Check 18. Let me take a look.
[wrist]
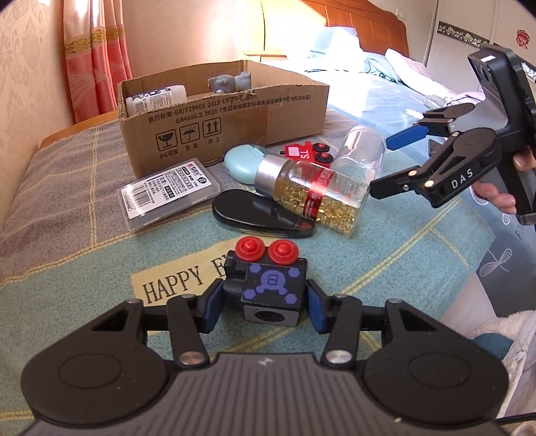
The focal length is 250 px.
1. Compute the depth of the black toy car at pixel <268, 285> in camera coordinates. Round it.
13 cm
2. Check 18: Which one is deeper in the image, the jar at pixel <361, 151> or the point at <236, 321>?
The jar at pixel <361, 151>
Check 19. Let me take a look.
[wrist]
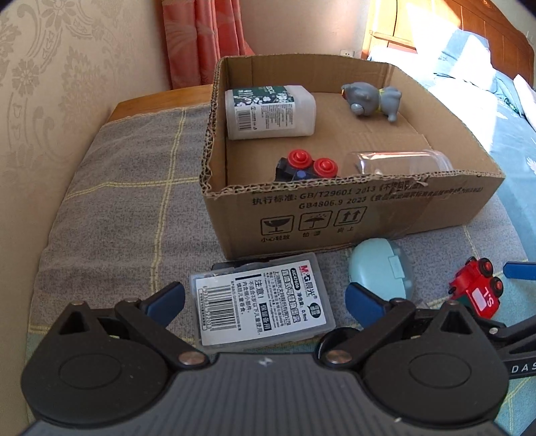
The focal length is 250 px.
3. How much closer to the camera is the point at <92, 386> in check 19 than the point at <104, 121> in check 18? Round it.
33 cm
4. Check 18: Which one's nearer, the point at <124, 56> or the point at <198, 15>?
The point at <124, 56>
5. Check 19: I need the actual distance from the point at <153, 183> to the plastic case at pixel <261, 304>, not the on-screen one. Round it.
17 cm
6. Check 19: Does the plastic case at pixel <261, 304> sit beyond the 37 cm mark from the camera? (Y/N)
N
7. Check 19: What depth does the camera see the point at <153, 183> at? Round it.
23 cm
